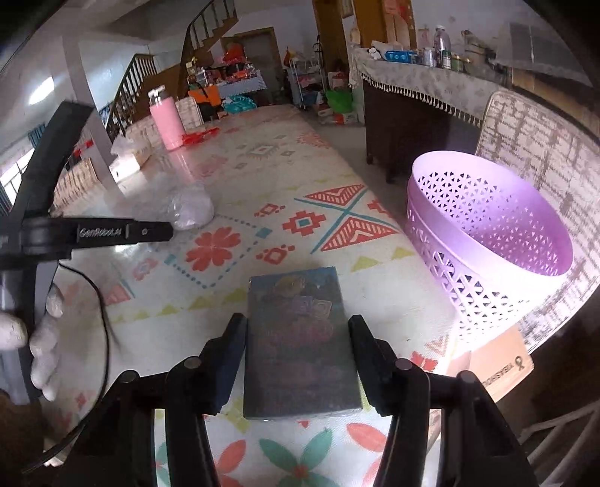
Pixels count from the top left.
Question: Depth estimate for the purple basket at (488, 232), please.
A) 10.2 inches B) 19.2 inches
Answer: A

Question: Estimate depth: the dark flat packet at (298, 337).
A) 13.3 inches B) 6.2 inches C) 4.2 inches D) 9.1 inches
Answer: C

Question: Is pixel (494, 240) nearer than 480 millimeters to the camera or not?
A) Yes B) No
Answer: A

